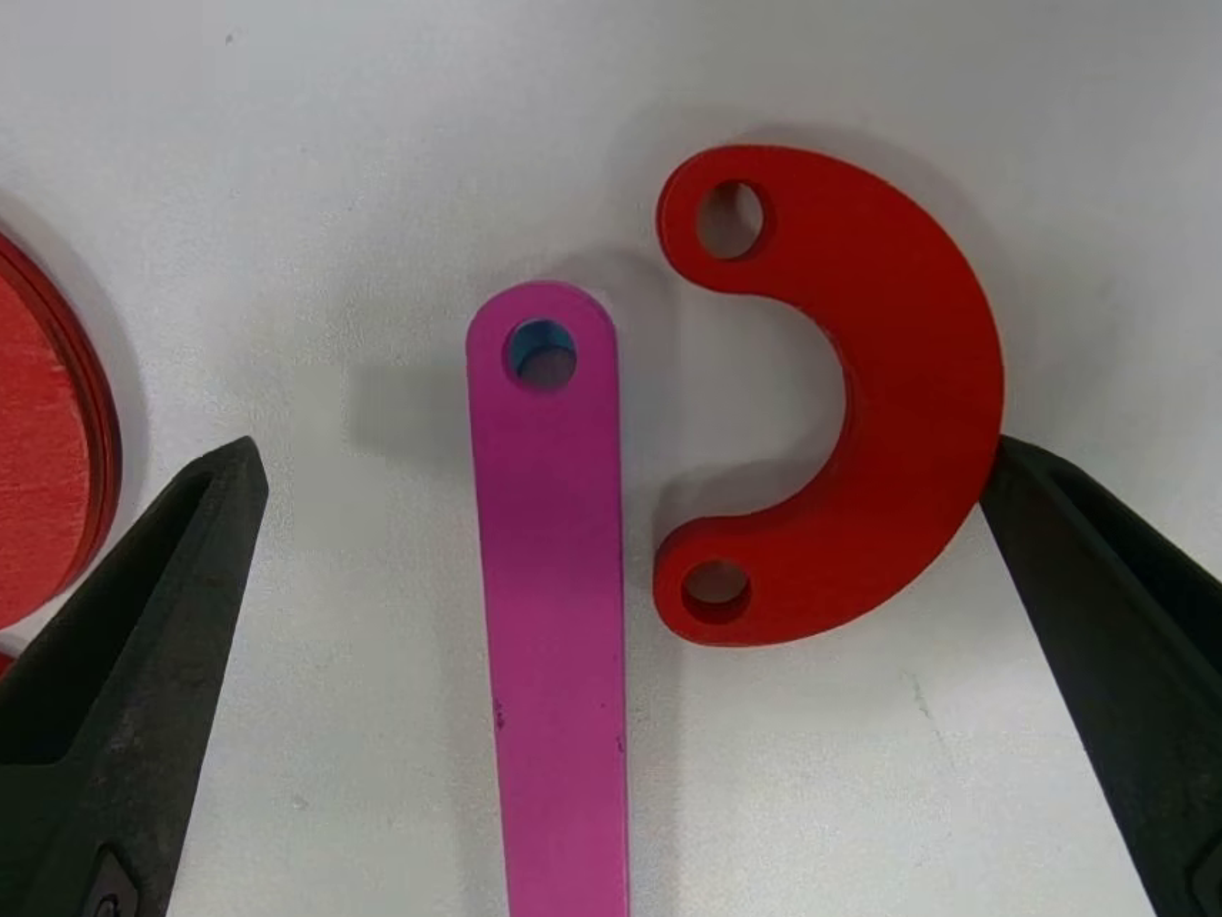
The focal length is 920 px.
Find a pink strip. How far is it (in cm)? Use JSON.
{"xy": [546, 433], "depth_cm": 12.3}
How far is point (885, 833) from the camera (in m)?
0.15
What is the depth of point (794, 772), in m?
0.15
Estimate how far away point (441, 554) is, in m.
0.14
